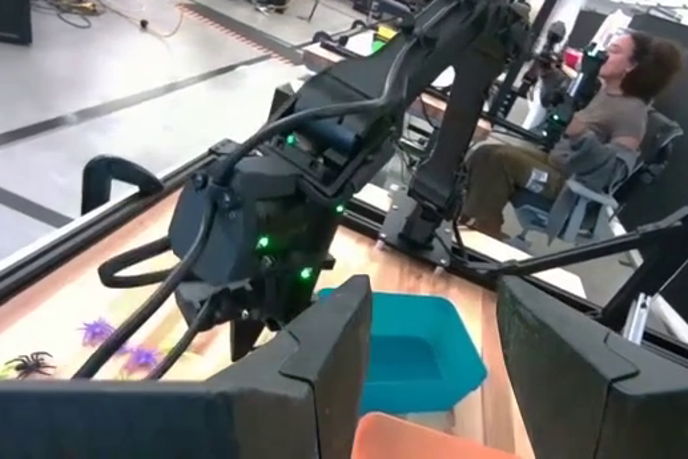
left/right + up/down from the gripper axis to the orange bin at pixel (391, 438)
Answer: The sideways and vertical offset from the gripper's axis to the orange bin at pixel (391, 438) is 1.8 cm to the left and 25.8 cm down.
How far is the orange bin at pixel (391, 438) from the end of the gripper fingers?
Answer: The gap is 32.6 cm.
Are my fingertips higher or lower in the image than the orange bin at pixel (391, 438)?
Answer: The fingertips are higher in the image.
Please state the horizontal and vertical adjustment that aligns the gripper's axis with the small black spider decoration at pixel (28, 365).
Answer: You'd move 33.2 cm to the left and 18.7 cm down.
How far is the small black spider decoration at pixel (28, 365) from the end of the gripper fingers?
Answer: The gap is 43.4 cm.
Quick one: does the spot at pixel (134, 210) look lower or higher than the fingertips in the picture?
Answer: In the picture, the spot at pixel (134, 210) appears higher than the fingertips.
